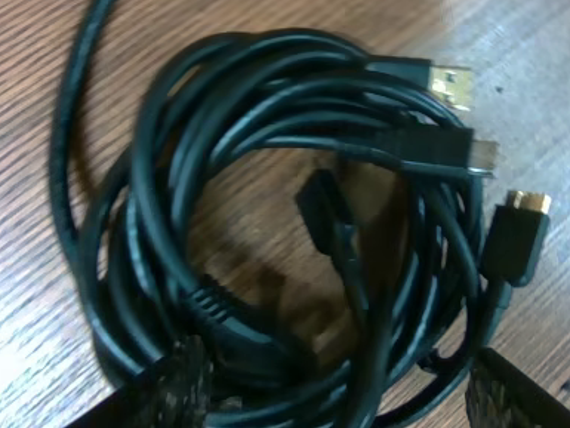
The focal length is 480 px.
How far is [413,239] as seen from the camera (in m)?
0.135

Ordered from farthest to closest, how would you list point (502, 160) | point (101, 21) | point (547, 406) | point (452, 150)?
point (502, 160), point (101, 21), point (452, 150), point (547, 406)

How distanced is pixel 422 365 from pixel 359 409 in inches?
1.69

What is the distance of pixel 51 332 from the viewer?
146 millimetres

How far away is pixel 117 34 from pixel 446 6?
10.7 centimetres

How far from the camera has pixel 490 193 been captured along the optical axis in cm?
16.4

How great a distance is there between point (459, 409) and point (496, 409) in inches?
3.94

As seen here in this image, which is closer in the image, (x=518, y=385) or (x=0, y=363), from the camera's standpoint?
(x=518, y=385)

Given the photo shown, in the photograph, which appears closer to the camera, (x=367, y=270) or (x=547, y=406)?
(x=547, y=406)

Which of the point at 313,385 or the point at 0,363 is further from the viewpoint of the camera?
the point at 0,363

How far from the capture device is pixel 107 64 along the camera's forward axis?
145mm

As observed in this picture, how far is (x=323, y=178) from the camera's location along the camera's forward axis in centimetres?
14.1

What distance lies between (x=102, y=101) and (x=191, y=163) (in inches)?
1.53

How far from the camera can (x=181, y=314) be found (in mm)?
130

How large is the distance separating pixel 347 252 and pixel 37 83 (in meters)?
0.099

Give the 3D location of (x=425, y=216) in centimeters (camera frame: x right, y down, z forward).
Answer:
(4.0, 0.1, 13.4)

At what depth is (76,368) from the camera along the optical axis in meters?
0.147

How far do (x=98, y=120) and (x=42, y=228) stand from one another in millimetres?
34

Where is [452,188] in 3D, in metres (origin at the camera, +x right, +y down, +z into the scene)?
(0.048, -0.007, 0.132)

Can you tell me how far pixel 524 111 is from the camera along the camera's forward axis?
16.5 cm

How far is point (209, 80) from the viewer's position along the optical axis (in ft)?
0.439

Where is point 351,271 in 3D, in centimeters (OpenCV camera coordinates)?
(1.8, 1.6, 12.9)

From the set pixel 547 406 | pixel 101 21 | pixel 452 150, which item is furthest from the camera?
pixel 101 21
